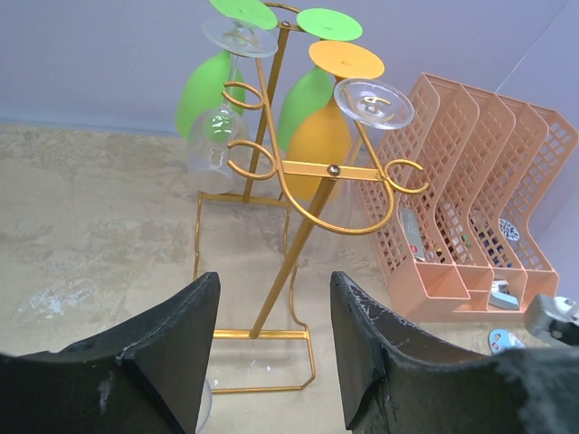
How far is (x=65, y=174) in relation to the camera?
1.862ft

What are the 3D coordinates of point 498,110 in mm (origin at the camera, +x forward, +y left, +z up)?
(624, -365, 196)

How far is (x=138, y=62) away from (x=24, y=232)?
0.34 m

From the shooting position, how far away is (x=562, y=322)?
258mm

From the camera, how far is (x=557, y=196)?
757mm

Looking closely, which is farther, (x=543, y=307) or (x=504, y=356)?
(x=543, y=307)

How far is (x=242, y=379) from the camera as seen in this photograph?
1.490 feet

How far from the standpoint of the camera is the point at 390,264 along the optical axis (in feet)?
2.06

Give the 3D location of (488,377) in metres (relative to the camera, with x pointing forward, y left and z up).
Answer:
(0.038, -0.021, -0.017)

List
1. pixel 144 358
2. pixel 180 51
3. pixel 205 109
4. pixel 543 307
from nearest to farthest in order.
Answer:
1. pixel 144 358
2. pixel 543 307
3. pixel 205 109
4. pixel 180 51

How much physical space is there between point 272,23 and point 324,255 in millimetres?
384

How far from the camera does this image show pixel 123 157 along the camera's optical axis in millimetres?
629

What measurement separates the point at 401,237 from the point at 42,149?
2.050 feet

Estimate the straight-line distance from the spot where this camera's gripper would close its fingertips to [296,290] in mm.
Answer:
426

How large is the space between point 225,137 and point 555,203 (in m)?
0.75

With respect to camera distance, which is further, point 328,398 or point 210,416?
point 328,398

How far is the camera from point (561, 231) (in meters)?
0.75

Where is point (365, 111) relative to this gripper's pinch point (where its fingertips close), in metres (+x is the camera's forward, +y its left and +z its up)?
(0.136, -0.066, 0.113)

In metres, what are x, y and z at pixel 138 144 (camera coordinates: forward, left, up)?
(0.660, 0.293, 0.143)

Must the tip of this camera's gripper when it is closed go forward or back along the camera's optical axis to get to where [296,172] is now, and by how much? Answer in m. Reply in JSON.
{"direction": "forward", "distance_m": 0.082}

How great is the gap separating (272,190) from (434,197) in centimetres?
30.5

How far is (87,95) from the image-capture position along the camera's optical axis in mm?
631

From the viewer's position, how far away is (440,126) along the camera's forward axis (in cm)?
64.6

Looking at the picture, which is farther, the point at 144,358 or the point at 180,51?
the point at 180,51

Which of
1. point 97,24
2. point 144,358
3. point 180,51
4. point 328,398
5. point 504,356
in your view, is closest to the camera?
point 504,356

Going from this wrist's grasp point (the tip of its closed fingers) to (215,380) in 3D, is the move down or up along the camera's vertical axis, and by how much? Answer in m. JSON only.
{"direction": "down", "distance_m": 0.178}

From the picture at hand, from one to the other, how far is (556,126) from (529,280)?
0.31 m
